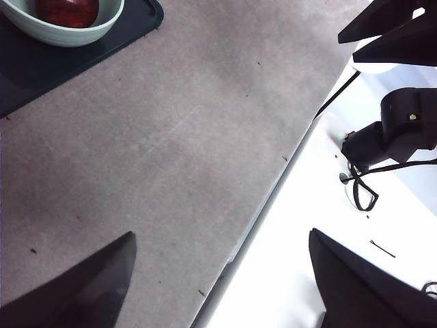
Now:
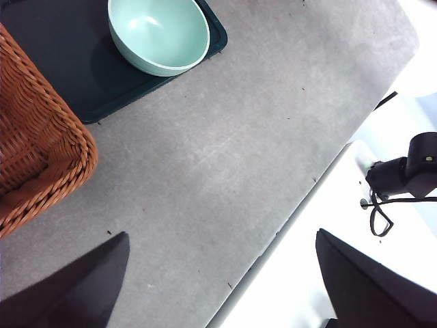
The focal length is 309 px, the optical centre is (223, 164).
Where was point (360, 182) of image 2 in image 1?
[336, 156]
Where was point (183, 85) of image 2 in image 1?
[115, 66]
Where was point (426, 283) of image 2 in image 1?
[423, 255]
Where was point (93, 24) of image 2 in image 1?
out of view
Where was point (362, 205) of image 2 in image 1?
[343, 180]
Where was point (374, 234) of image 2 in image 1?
[360, 209]
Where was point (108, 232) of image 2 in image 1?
[32, 251]
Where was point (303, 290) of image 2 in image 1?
[291, 284]
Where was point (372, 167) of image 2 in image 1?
[346, 139]
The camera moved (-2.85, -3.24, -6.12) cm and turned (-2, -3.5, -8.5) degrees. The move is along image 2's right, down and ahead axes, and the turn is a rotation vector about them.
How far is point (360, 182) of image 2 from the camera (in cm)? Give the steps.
In image 1: (336, 156)
Lens distortion: small
With the camera's turn undone = (336, 156) rotated by (2, 3.5, 8.5) degrees = (359, 164)
Parallax in y = 164 - 182 = -18 px
Pixels from centre = 164 - 164 = 0 px
Depth = (focal length * move down - pixels from centre * move ahead) / parallax = (309 * (-3.24) - 0 * (-6.12)) / (-18) = (-1001.16 - 0) / (-18) = -1001.16 / (-18) = 55.6 cm
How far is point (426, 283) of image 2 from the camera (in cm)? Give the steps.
In image 1: (423, 255)
Lens distortion: small
With the camera's turn undone = (423, 255) rotated by (2, 3.5, 8.5) degrees = (433, 278)
Parallax in x = 433 - 426 = 7 px, too small to triangulate
Estimated depth ~ 57.0 cm
